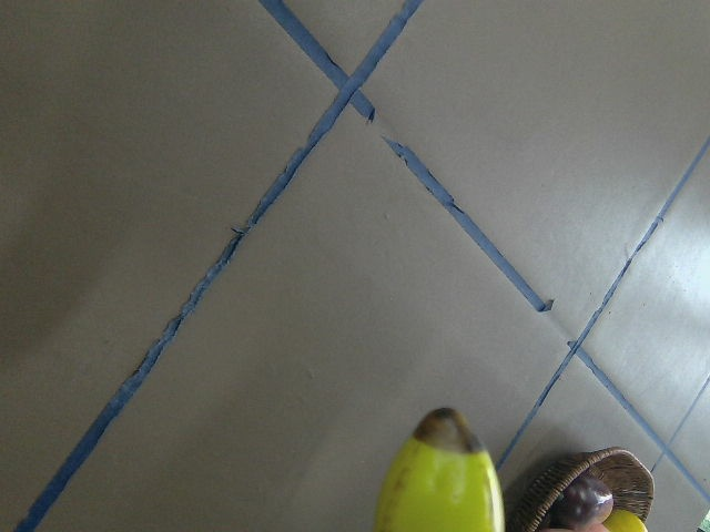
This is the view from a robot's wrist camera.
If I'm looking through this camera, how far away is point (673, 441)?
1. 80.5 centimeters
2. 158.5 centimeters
1
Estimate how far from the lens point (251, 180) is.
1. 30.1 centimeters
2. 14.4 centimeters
1
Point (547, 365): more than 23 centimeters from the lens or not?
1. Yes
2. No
1
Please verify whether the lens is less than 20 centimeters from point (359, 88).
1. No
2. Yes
1
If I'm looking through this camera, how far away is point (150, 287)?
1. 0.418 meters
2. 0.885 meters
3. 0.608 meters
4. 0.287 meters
4
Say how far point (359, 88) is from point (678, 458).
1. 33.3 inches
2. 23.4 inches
1
